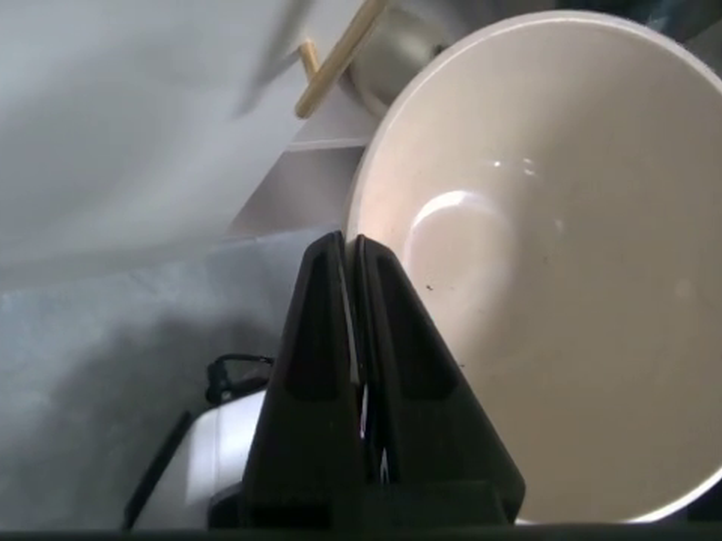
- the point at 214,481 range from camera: 52.0 cm
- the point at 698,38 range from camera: 51.6 cm
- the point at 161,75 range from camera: 26.9 cm
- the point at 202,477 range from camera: 51.6 cm
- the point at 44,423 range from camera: 64.2 cm
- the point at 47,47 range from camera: 21.9 cm
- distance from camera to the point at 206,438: 53.0 cm
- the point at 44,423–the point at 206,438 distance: 29.5 cm
